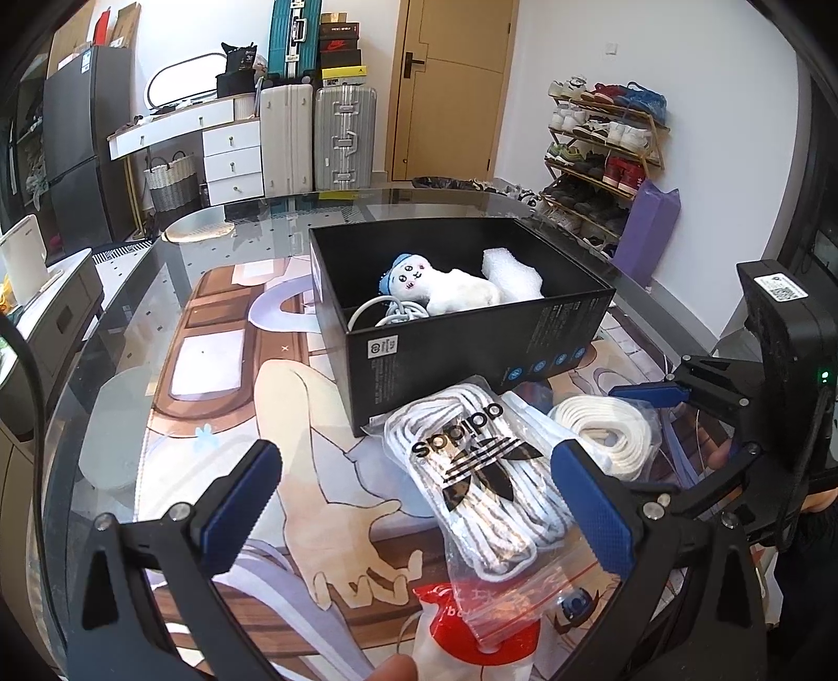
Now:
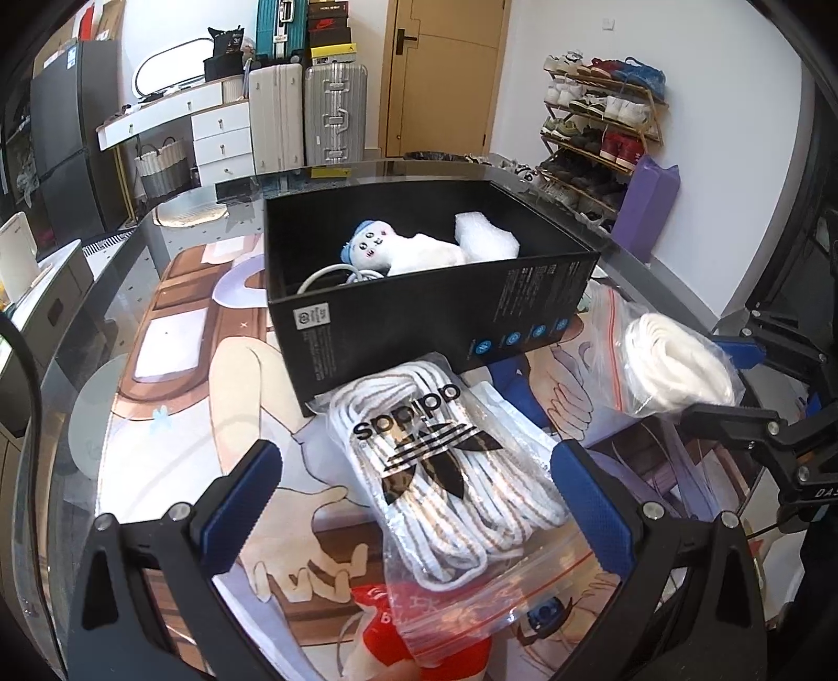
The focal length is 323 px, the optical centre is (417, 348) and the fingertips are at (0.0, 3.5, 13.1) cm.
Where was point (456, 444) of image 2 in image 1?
[503, 455]
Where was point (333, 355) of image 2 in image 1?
[393, 381]
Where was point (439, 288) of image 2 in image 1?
[488, 323]
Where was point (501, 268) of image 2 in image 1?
[537, 306]
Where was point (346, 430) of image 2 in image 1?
[404, 450]
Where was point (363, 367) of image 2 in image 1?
[415, 391]
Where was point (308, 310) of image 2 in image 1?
[380, 341]
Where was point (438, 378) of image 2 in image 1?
[482, 398]
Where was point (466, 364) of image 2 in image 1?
[501, 388]
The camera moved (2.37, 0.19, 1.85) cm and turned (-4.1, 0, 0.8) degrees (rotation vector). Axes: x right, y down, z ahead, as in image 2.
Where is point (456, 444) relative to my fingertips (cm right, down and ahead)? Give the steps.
In image 1: (503, 455)
Lens distortion: too large to triangulate
Estimated depth ≈ 11.2 cm
Right of the camera = (x − centre x) × depth ÷ focal length = (456 − 417) × 11.2 ÷ 323 = 1.4 cm
Down from the camera = (y − centre y) × depth ÷ focal length = (444 − 348) × 11.2 ÷ 323 = 3.3 cm
Offset = (right, down, depth) − fingertips = (1.4, 3.3, 11.2) − (0.0, 3.5, 13.1) = (1.4, -0.2, -1.9) cm
Between the fingers? yes
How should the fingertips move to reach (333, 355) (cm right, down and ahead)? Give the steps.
In image 1: (393, 381)
Lens distortion: small
Corrected for the turn = (393, 381) rotated by (4.1, 0, -0.8) degrees = (393, 358)
Disparity in x = 393 − 333 = 60 px
Pixels from centre = 393 − 417 = -24 px
Depth = (focal length × move right − pixels from centre × move ahead) ÷ disparity = (323 × 2.37 − (-24) × 1.85) ÷ 60 = (765.51 − (-44.4)) ÷ 60 = 809.91 ÷ 60 = 13.5 cm
Right of the camera = (x − centre x) × depth ÷ focal length = (333 − 417) × 13.5 ÷ 323 = -3.5 cm
Down from the camera = (y − centre y) × depth ÷ focal length = (355 − 348) × 13.5 ÷ 323 = 0.3 cm
Offset = (right, down, depth) − fingertips = (-3.5, 0.3, 13.5) − (0.0, 3.5, 13.1) = (-3.5, -3.2, 0.4) cm
Between the fingers? no
